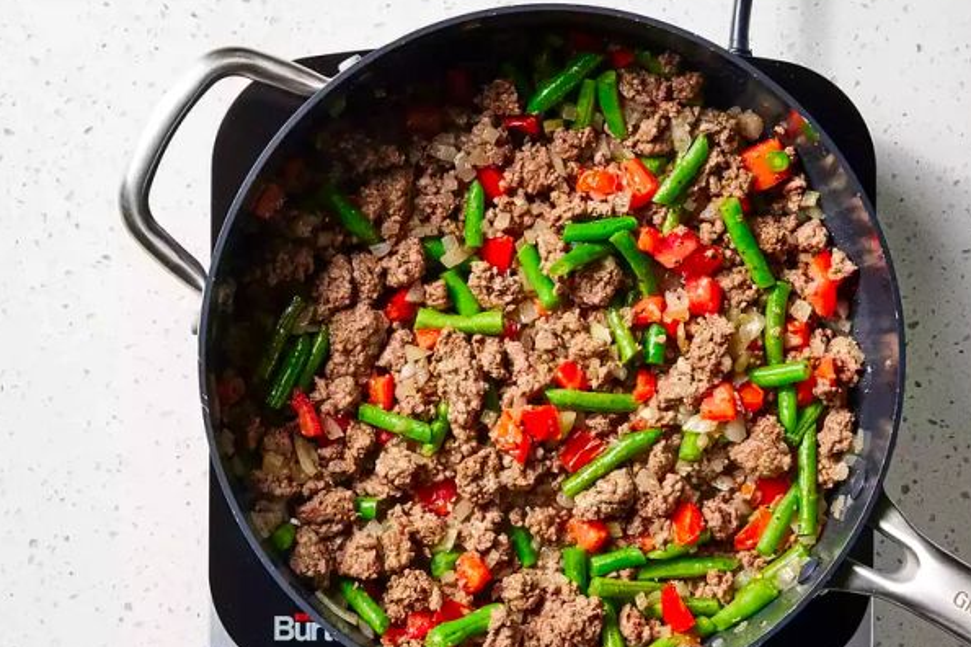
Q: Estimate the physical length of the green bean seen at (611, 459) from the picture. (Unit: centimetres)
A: 5.3 centimetres
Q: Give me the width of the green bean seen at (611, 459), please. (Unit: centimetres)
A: 1.0 centimetres
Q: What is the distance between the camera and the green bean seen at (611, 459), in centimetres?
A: 83.9 centimetres
